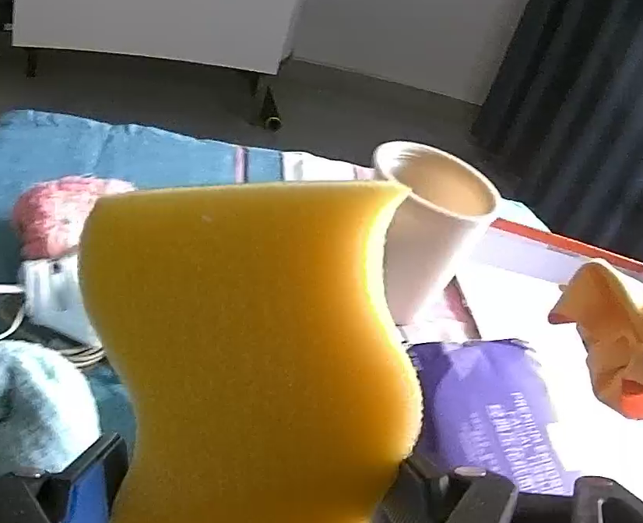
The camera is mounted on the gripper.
> Give me the range from the camera to the white face mask located at (x=54, y=297).
approximately 0.234 metres
> So how far away from us is the yellow sponge located at (x=251, y=371) in this picture?
approximately 0.105 metres
> In this image, which is closer: the light blue knit hat located at (x=11, y=411) or the purple packet located at (x=493, y=411)?
the light blue knit hat
> Which is the closer of the two, the blue towel located at (x=95, y=145) or pixel (x=572, y=214)?
the blue towel located at (x=95, y=145)
> Pixel (x=38, y=224) vs pixel (x=293, y=348): is the first one farther from the camera? Yes or no?
yes
